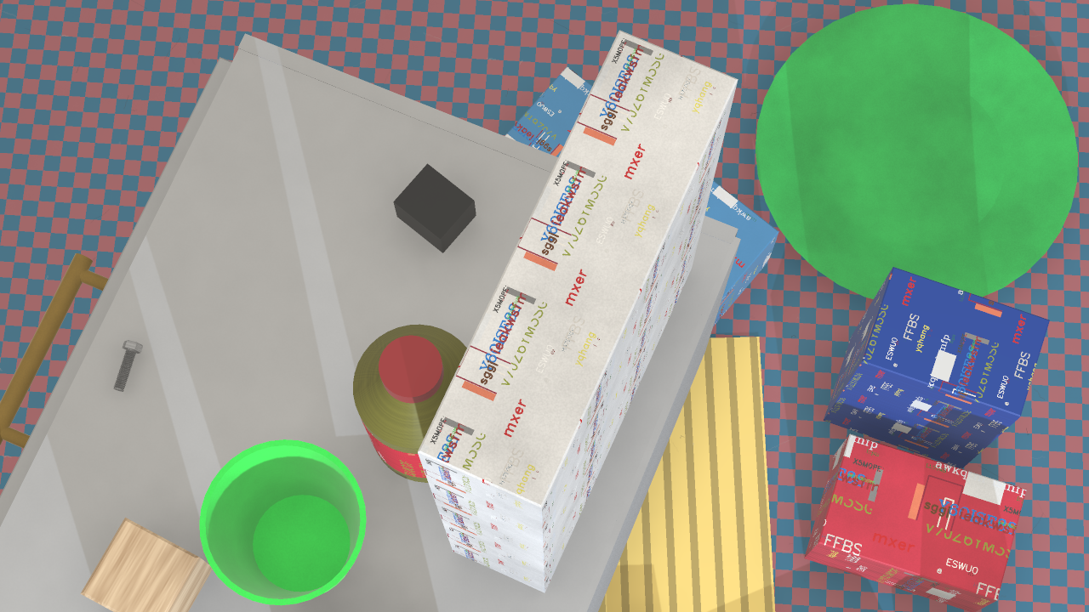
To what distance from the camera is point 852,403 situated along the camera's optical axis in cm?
123.5

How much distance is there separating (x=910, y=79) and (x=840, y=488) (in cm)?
32.0

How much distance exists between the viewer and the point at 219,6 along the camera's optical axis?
1.386m

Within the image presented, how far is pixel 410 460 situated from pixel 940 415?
15.02 inches

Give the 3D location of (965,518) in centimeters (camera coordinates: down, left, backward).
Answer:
(13.4, -26.5, -121.4)

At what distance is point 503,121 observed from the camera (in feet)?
4.468

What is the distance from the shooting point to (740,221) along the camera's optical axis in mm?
1267

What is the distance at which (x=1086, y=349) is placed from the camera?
1.316m

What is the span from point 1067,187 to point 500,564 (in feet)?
1.837

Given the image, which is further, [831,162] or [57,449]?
[831,162]

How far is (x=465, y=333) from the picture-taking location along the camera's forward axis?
1051 mm

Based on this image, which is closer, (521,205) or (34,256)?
(521,205)

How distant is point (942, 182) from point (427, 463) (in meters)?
0.677

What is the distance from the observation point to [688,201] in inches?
32.09

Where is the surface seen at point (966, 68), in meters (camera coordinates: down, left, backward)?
(-0.168, -0.298, -1.362)

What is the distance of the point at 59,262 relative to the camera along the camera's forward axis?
133.6 centimetres

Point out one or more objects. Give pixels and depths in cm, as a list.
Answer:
- box [915,524]: 121.3 cm
- bolt [127,363]: 104.0 cm

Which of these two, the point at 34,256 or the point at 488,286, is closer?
the point at 488,286
